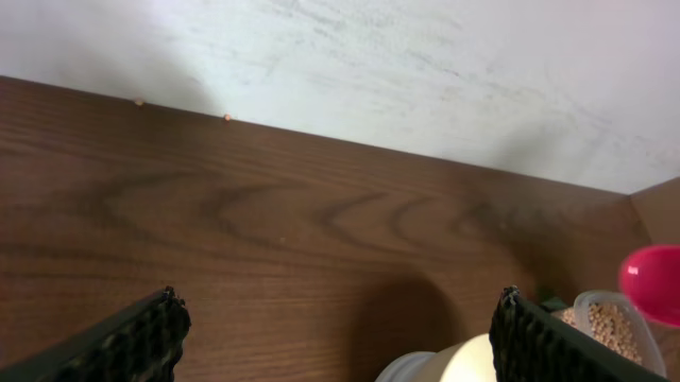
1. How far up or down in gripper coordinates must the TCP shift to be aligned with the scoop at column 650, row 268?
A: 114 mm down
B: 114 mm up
A
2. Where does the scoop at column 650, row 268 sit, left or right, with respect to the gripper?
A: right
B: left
A
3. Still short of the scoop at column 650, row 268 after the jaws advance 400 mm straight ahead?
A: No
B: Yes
A
